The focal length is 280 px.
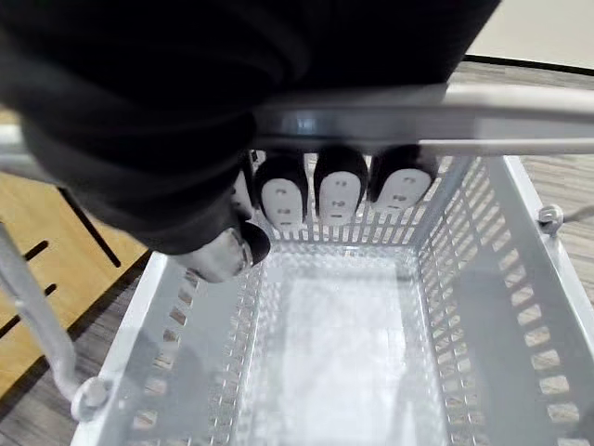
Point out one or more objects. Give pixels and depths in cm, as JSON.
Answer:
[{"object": "metal handle", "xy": [520, 119], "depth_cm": 6.9}]

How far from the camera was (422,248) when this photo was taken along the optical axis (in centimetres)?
35.8

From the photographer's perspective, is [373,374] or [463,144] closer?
[463,144]

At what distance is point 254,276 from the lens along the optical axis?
1.148 feet

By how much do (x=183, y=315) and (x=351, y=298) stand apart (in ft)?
0.754

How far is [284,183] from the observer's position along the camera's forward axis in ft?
0.273

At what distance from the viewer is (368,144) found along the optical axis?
0.080m

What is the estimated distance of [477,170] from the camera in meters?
0.245

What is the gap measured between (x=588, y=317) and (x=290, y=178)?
0.170 metres

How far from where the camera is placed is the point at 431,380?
30.3 cm

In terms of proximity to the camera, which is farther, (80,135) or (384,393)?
(384,393)

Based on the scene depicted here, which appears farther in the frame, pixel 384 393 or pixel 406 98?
pixel 384 393

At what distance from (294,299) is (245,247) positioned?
0.904ft

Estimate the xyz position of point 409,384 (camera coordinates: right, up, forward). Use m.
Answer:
(0.131, -0.163, 0.305)

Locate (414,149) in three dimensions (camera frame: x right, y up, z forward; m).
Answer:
(0.035, 0.024, 0.079)

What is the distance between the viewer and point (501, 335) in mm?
200

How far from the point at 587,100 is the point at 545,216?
13.8 centimetres

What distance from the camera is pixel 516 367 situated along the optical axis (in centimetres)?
17.9
